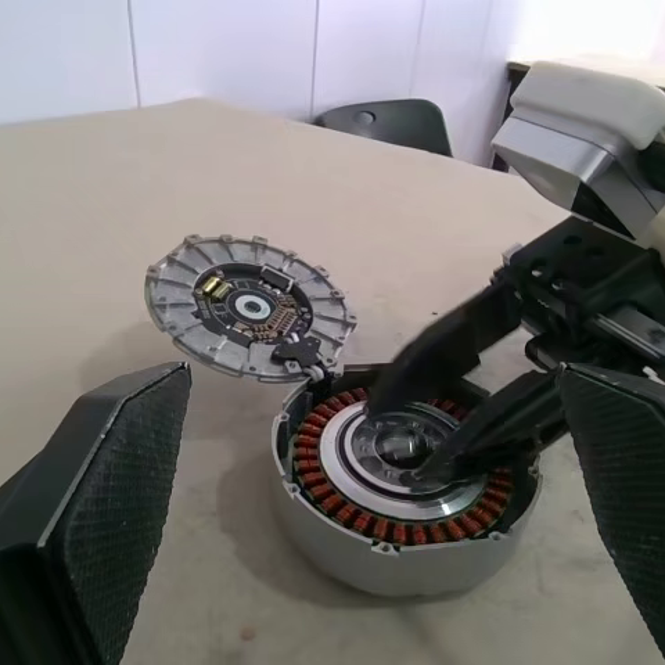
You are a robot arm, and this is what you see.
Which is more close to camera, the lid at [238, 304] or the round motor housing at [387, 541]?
the round motor housing
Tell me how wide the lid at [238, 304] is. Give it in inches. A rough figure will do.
about 3 inches
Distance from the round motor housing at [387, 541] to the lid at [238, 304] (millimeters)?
about 116 millimeters
